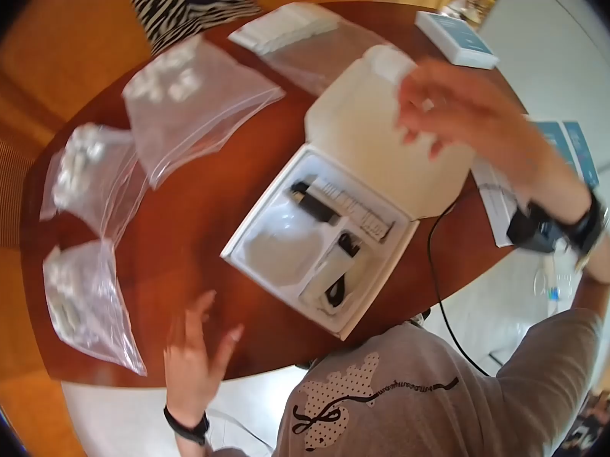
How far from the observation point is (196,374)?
177 mm

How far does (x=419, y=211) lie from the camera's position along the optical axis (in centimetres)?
27.0

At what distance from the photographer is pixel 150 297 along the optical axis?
0.295 metres

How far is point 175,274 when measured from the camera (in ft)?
0.992

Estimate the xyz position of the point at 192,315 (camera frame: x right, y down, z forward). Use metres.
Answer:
(-0.115, 0.089, 0.208)

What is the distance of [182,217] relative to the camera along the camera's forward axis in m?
0.311

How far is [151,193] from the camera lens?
319mm

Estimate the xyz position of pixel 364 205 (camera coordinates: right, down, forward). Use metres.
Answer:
(0.080, -0.032, 0.312)

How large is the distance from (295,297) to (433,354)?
0.544 ft

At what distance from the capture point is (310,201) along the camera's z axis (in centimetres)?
31.4

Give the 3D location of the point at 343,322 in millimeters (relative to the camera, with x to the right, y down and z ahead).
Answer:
(45, 113, 263)

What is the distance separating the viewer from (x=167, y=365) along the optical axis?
188 millimetres

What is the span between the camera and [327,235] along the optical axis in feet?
0.895
